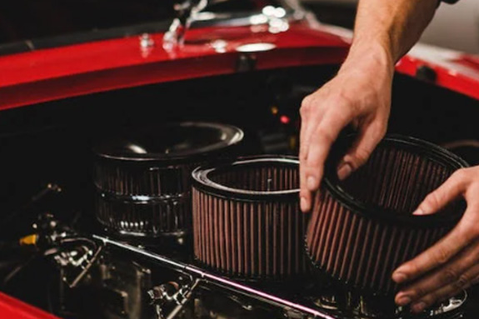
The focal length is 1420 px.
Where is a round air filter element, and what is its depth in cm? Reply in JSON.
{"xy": [380, 212], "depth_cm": 126.7}
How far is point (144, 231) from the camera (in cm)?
154.9
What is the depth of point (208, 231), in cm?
141.9
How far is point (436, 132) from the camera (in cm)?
183.2
